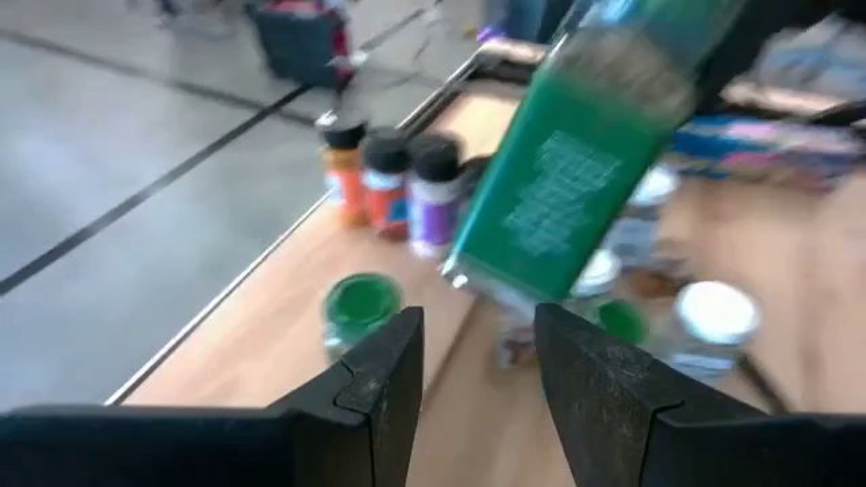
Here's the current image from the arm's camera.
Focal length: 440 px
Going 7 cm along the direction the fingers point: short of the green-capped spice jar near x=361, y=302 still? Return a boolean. True
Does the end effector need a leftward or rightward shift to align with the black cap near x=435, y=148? Left.
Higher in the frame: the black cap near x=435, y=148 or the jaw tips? The black cap near x=435, y=148.
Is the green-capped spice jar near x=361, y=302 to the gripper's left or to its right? Left.
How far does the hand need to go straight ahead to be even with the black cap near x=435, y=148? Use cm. 25.3 cm.
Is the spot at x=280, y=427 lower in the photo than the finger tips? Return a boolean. True.
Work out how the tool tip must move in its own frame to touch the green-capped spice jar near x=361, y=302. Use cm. Left: 5.2 cm / down: 5.8 cm / forward: 12.5 cm.
